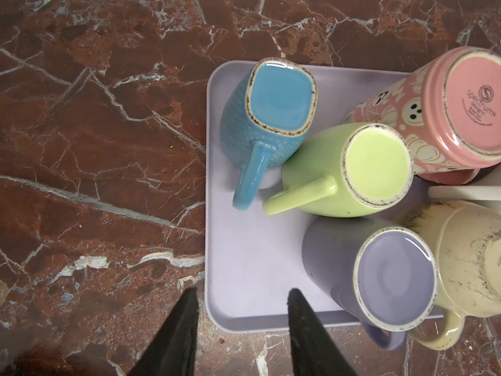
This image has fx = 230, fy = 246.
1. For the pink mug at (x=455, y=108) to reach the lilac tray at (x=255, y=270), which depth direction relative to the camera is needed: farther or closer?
farther
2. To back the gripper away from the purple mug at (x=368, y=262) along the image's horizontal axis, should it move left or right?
left
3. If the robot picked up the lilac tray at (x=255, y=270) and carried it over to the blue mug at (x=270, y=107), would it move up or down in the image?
up
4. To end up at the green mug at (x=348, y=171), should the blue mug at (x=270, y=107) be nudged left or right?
right
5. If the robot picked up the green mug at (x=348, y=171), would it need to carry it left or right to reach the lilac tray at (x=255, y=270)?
left
